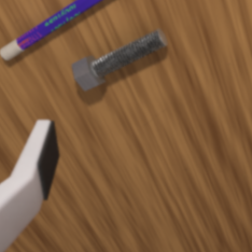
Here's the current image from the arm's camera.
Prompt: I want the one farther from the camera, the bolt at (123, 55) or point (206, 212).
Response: Probably point (206, 212).

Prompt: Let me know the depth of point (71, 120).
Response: Estimated at 36.0 cm.

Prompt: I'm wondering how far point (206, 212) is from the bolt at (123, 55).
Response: It comes to 17.3 cm.

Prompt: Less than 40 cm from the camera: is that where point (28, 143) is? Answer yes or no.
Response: Yes.

